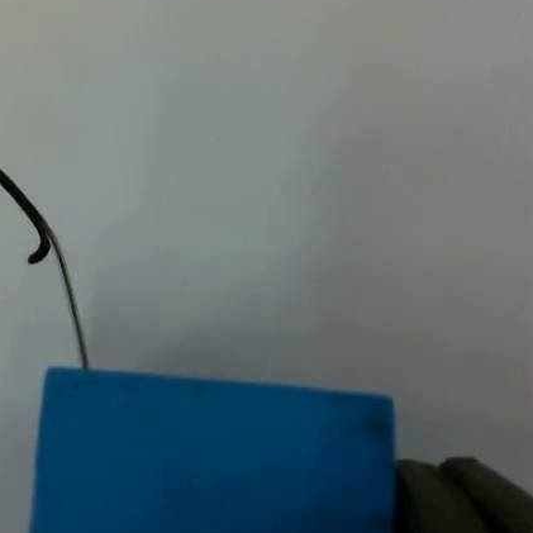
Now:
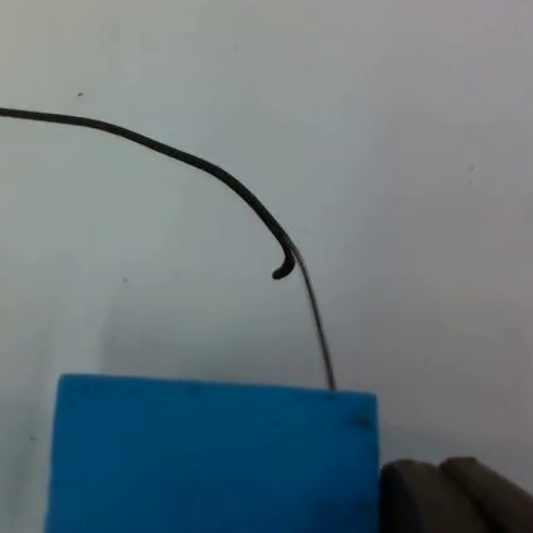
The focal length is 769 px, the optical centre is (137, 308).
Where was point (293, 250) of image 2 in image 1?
[48, 233]
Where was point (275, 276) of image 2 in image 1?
[31, 260]
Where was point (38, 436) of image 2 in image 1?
out of view
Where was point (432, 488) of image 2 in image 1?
on the gripper
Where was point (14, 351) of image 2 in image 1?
out of view
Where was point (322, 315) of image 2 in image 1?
[80, 298]
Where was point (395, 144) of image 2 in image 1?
[151, 120]
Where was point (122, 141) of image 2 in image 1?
out of view
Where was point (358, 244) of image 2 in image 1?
[116, 224]
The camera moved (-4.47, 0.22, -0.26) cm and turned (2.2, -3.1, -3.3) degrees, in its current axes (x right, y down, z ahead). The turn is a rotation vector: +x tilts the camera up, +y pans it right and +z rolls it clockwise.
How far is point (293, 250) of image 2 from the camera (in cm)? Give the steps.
Match in image 1: (48, 233)
Lens distortion: small
Corrected for the turn = (48, 233) rotated by (-2.2, 3.1, 3.3) degrees = (94, 259)
Shift in x = 94 - 293 = -199 px
Pixels from centre = 94 - 137 = -43 px
Depth = (focal length * move right - pixels from centre * move ahead) / shift = (769 * (-4.47) - (-43) * (-0.26)) / (-199) = (-3437.43 - 11.18) / (-199) = -3448.61 / (-199) = 17.3 cm
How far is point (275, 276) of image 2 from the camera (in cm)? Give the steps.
Match in image 1: (31, 260)
Lens distortion: small
Corrected for the turn = (31, 260) rotated by (-2.2, 3.1, 3.3) degrees = (75, 285)
Shift in x = 75 - 275 = -200 px
Pixels from centre = 75 - 137 = -62 px
Depth = (focal length * move right - pixels from centre * move ahead) / shift = (769 * (-4.47) - (-62) * (-0.26)) / (-200) = (-3437.43 - 16.12) / (-200) = -3453.55 / (-200) = 17.3 cm
